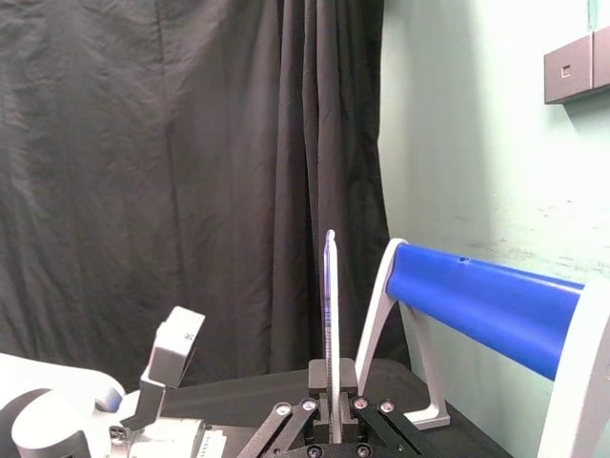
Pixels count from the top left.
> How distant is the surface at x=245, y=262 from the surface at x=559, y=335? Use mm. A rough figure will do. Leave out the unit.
979
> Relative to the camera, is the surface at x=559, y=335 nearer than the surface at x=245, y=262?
Yes.
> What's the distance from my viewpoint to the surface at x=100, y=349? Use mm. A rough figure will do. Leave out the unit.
1297
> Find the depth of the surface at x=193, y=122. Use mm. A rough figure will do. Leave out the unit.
1181
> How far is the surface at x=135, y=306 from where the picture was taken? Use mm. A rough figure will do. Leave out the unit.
1268
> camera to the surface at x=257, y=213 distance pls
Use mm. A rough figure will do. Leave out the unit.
1142
